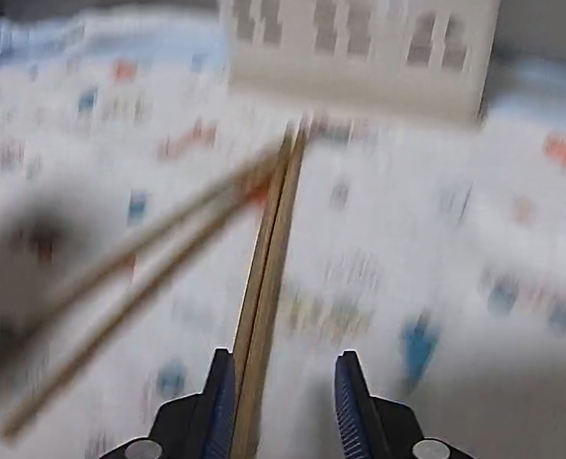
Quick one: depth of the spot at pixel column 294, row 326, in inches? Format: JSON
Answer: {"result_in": 8.1}
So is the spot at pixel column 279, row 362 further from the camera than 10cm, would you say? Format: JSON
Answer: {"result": true}
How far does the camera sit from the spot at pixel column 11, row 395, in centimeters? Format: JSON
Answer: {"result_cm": 18.6}
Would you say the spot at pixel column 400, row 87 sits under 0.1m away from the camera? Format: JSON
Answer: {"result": false}
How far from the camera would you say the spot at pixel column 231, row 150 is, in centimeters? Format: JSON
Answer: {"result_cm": 29.9}
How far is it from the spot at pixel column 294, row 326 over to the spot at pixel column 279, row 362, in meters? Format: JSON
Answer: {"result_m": 0.019}
